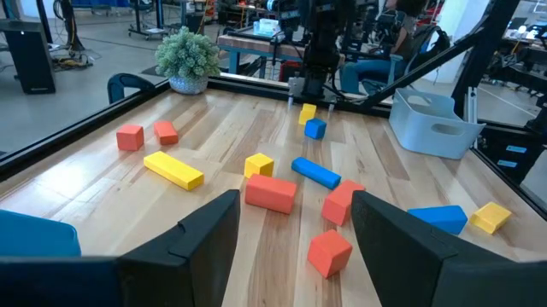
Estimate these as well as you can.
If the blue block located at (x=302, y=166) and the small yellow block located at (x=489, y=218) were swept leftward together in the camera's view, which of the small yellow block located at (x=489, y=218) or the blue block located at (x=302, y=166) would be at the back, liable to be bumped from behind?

The small yellow block

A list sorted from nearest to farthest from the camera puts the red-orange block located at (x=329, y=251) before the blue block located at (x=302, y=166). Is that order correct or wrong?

Correct

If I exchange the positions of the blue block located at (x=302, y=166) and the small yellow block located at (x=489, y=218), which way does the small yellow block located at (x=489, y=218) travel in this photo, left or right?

Left

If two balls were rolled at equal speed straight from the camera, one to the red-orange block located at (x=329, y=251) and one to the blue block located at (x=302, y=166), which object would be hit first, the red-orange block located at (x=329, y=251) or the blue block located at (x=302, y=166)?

The red-orange block

